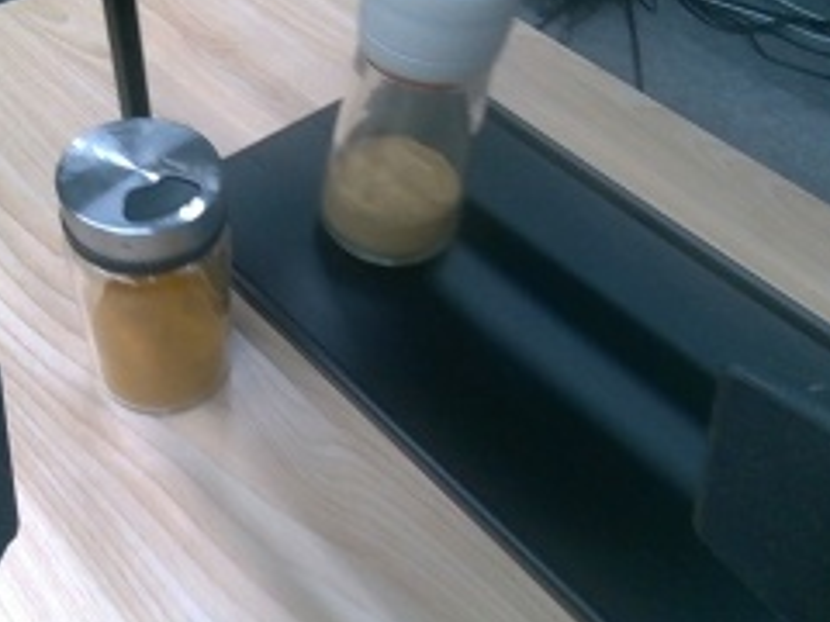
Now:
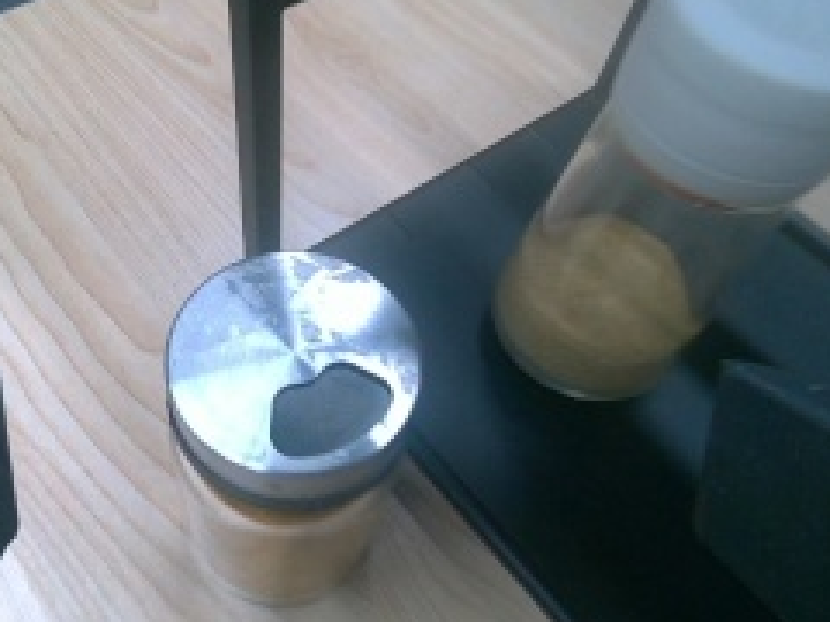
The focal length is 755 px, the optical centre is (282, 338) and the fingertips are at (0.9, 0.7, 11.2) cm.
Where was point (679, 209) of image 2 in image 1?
[414, 97]
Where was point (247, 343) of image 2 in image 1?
[109, 165]
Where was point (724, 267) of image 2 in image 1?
[456, 144]
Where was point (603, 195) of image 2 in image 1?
[371, 104]
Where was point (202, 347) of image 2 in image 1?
[79, 169]
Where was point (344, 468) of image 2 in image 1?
[170, 230]
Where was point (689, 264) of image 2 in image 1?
[432, 142]
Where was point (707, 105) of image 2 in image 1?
[405, 17]
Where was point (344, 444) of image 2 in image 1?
[169, 215]
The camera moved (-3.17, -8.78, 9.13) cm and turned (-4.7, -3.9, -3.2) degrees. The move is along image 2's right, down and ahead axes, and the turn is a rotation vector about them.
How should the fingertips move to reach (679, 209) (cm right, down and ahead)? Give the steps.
In image 1: (414, 97)
Lens distortion: small
Without the rotation = (414, 97) rotated by (4.7, 3.9, 3.2) degrees = (488, 32)
Parallax in x = 488 - 679 = -191 px
Pixels from centre = 488 - 282 = 206 px
Depth = (focal length * move right - pixels from centre * move ahead) / parallax = (755 * (-3.17) - 206 * 9.13) / (-191) = (-2393.35 - 1880.78) / (-191) = -4274.13 / (-191) = 22.4 cm
Right of the camera = (x - centre x) * depth / focal length = (679 - 282) * 22.4 / 755 = 11.8 cm
Down from the camera = (y - centre y) * depth / focal length = (209 - 338) * 22.4 / 755 = -3.8 cm
From the fingertips = (right, down, depth) - fingertips = (11.8, -3.8, 22.4) - (0.9, 0.7, 11.2) = (10.9, -4.5, 11.2) cm
If I closed now, would that point be between the fingertips? no
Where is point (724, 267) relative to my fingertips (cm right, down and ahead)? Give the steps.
In image 1: (456, 144)
Lens distortion: small
Without the rotation = (456, 144) rotated by (4.7, 3.9, 3.2) degrees = (529, 84)
Parallax in x = 529 - 724 = -195 px
Pixels from centre = 529 - 282 = 247 px
Depth = (focal length * move right - pixels from centre * move ahead) / parallax = (755 * (-3.17) - 247 * 9.13) / (-195) = (-2393.35 - 2255.11) / (-195) = -4648.46 / (-195) = 23.8 cm
Right of the camera ≈ 14.1 cm
Down from the camera ≈ -2.2 cm
From the fingertips = (right, down, depth) - fingertips = (14.1, -2.2, 23.8) - (0.9, 0.7, 11.2) = (13.2, -2.9, 12.6) cm
If I closed now, would that point be between the fingertips? no
